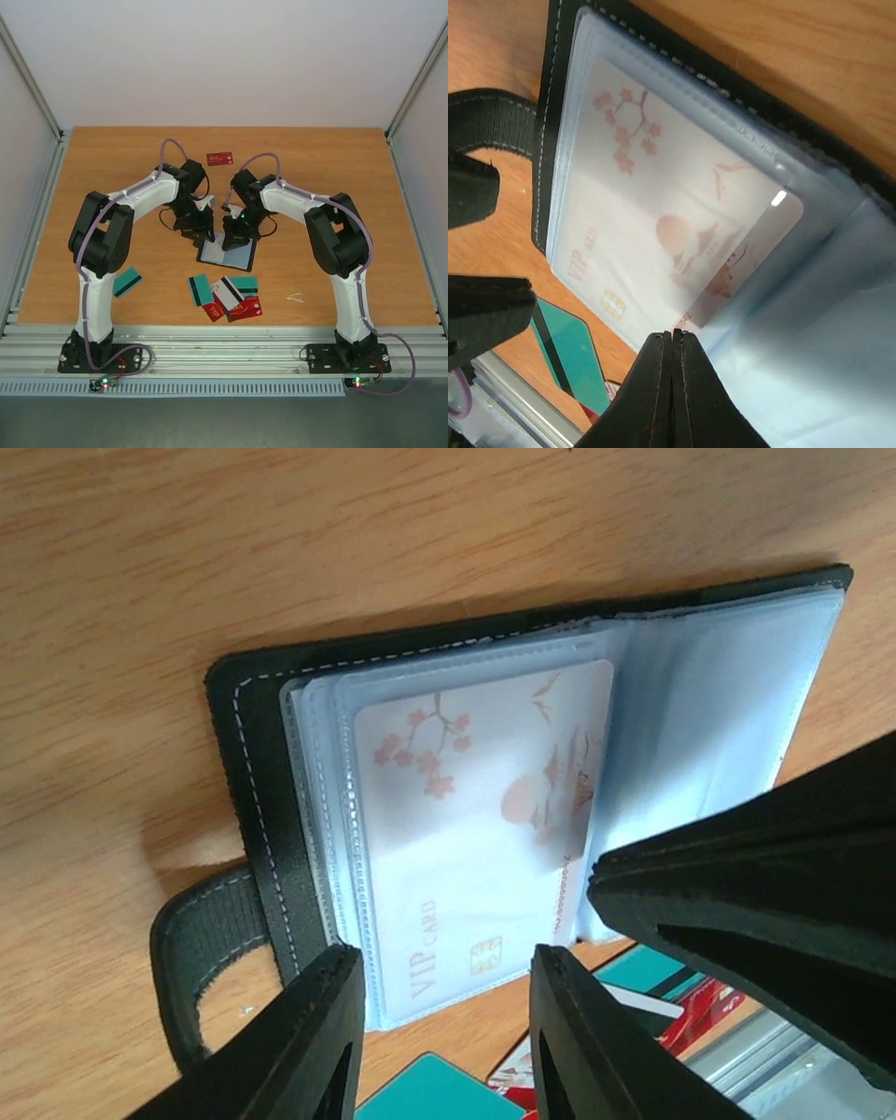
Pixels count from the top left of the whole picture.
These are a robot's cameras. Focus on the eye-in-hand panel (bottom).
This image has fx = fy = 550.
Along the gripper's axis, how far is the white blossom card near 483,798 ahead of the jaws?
28 millimetres in the pointing direction.
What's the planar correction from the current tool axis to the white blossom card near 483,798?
Correction is 7 millimetres to the right and 20 millimetres up.
